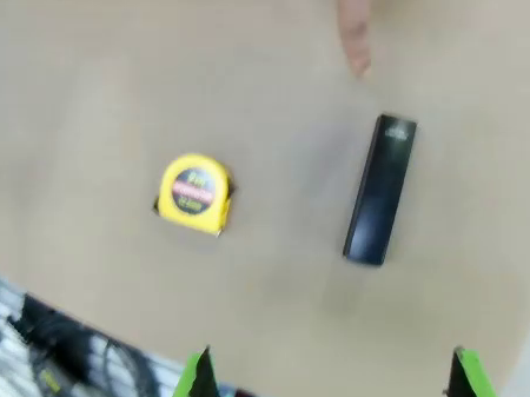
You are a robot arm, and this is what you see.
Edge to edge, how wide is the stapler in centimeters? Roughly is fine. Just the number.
3
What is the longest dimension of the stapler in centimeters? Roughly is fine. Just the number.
11
